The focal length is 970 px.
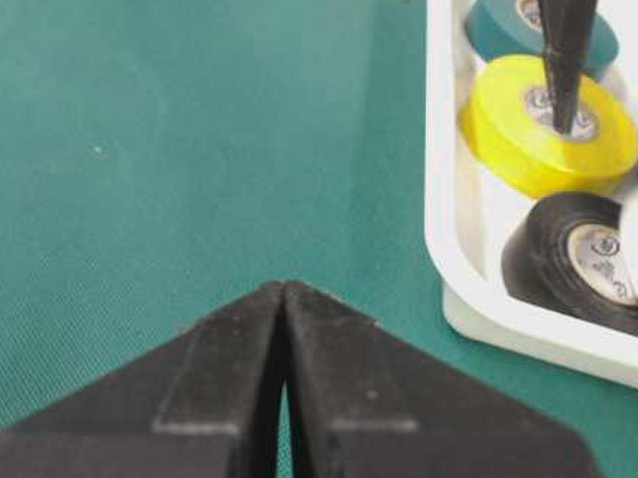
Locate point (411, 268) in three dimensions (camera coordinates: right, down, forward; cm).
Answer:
(3.3, 1.0, 34.5)

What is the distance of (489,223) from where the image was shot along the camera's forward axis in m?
0.376

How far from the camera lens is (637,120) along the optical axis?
1.503 ft

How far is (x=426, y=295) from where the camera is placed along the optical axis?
0.338m

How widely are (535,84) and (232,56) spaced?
0.413 ft

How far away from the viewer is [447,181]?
12.73 inches

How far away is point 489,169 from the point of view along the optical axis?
39.9 cm

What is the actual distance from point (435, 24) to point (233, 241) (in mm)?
129

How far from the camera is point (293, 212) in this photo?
0.349 meters

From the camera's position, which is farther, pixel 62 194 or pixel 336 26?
pixel 336 26

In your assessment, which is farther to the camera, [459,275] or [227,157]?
[227,157]

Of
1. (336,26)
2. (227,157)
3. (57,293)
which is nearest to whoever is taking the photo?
(57,293)

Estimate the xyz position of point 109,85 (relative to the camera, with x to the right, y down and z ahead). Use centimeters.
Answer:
(-8.0, -5.9, 37.2)

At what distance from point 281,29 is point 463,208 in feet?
0.388

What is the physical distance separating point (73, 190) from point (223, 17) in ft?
0.426

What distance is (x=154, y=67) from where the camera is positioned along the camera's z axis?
387 mm

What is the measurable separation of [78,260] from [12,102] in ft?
0.262

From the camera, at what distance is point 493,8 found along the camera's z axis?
0.457 metres

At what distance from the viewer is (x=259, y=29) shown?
423mm

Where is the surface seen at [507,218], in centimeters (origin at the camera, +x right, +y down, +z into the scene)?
(7.3, -0.8, 38.1)

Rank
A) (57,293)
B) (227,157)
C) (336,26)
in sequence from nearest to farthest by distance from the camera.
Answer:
(57,293)
(227,157)
(336,26)

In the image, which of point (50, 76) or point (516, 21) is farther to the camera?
point (516, 21)

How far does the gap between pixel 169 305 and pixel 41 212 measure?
5.5 cm
